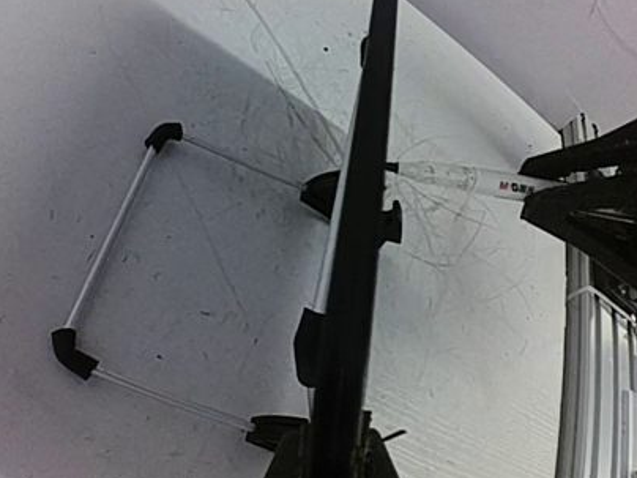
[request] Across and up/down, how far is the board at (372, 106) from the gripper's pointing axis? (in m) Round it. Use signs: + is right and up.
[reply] 0.01, 0.06
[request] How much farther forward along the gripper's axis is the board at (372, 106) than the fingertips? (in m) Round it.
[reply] 0.03
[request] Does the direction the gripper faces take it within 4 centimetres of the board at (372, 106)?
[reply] no
